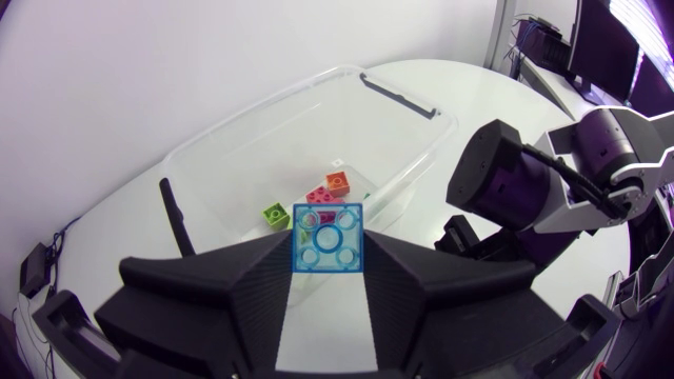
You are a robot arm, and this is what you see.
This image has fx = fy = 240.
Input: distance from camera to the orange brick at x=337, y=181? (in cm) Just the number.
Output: 37.7
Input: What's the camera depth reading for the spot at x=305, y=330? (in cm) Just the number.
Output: 25.4
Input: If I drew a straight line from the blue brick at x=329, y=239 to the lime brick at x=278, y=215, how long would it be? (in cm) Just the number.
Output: 25.0
